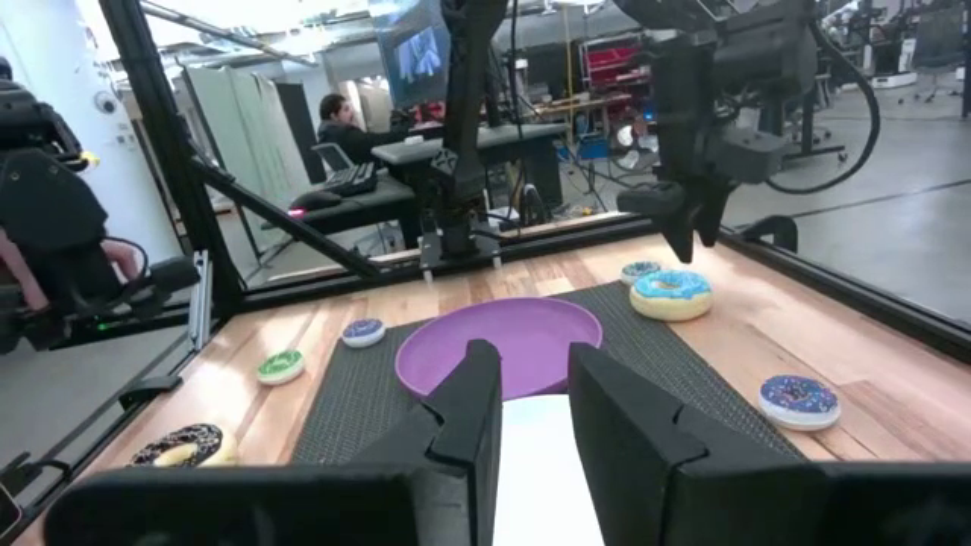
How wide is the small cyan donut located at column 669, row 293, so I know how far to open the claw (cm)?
around 7.9 centimetres
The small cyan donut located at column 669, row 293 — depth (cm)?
around 50.7 centimetres
